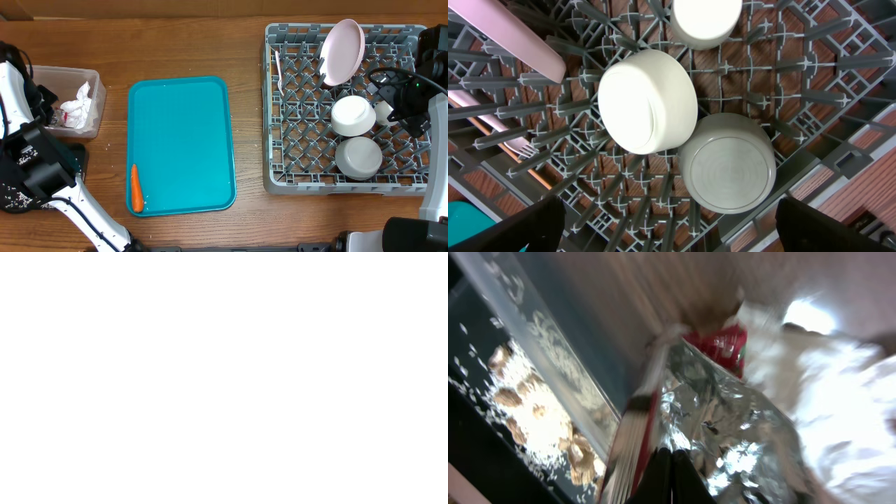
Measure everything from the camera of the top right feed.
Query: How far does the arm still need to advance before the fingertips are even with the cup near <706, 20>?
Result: 14 cm.
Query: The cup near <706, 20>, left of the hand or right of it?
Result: Right.
